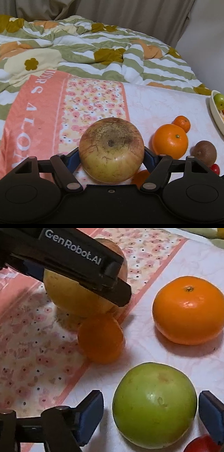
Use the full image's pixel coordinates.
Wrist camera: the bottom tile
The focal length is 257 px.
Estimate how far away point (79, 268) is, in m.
0.12
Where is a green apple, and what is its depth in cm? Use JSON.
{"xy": [154, 405], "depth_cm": 11.9}
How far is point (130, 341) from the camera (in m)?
0.21
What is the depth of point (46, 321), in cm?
22.6
